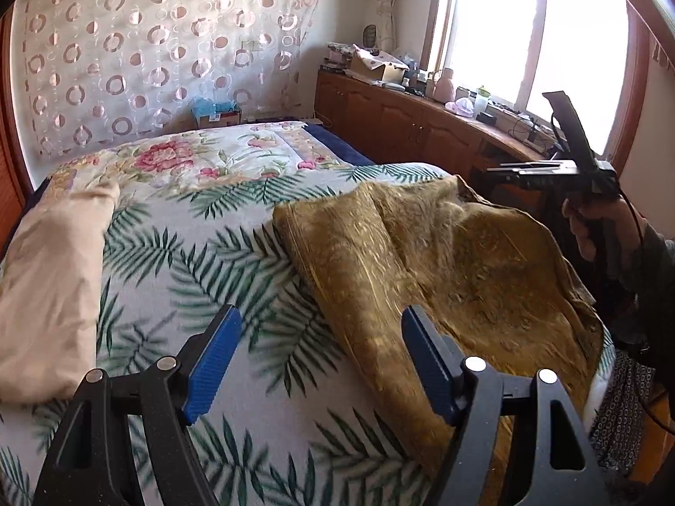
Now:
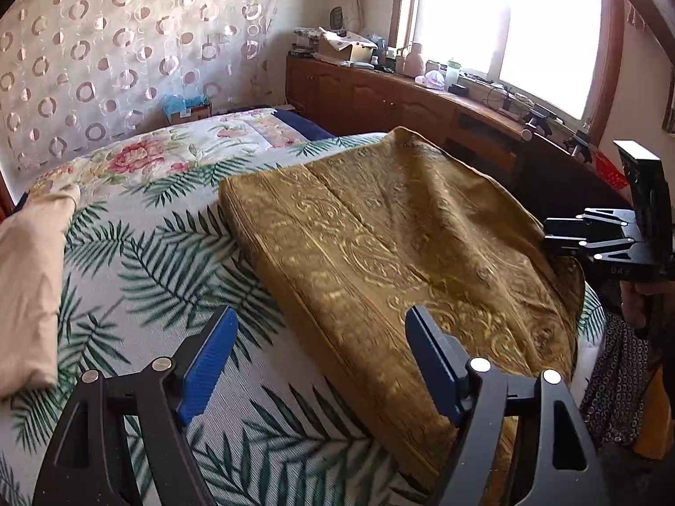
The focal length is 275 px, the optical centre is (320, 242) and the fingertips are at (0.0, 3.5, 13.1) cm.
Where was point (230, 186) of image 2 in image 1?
[291, 212]
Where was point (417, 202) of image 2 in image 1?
[462, 245]
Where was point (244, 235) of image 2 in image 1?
[300, 263]
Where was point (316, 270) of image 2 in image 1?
[364, 309]
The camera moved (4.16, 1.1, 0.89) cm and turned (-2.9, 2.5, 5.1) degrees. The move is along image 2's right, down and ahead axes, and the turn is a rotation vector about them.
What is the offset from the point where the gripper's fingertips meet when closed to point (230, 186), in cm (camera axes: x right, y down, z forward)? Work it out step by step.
In image 1: (291, 212)
Lens distortion: too large to triangulate
Depth by eye ≈ 24.4 cm
Right of the camera ≈ -8.4 cm
Down from the camera ≈ -5.2 cm
Offset = (right, down, depth) - fingertips = (-8.4, -5.2, 24.4) - (0.0, 3.5, 13.1) = (-8.4, -8.7, 11.3) cm
Would closing now pinch that exact spot? no
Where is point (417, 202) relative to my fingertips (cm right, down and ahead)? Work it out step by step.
In image 1: (462, 245)
Lens distortion: too large to triangulate
Depth by eye ≈ 25.1 cm
Right of the camera ≈ 9.3 cm
Down from the camera ≈ -3.9 cm
Offset = (right, down, depth) - fingertips = (9.3, -3.9, 25.1) - (0.0, 3.5, 13.1) = (9.3, -7.4, 12.0) cm
Would closing now pinch that exact spot? no
